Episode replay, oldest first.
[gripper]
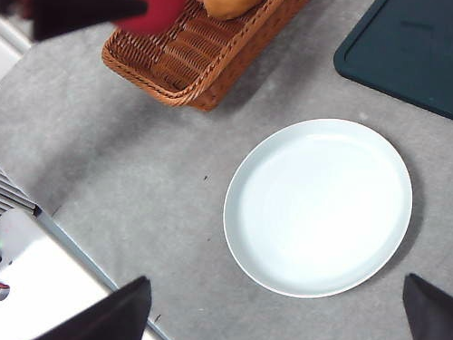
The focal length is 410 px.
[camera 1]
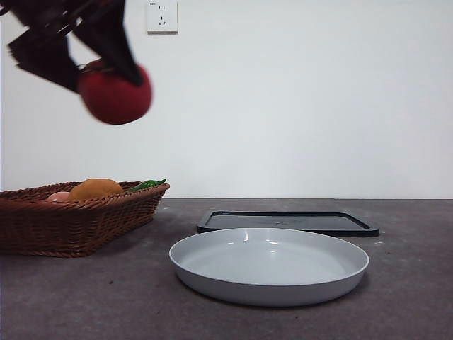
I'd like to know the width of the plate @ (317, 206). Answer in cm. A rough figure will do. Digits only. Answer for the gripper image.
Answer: 18
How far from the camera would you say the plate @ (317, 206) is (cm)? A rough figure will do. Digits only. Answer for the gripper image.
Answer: 40
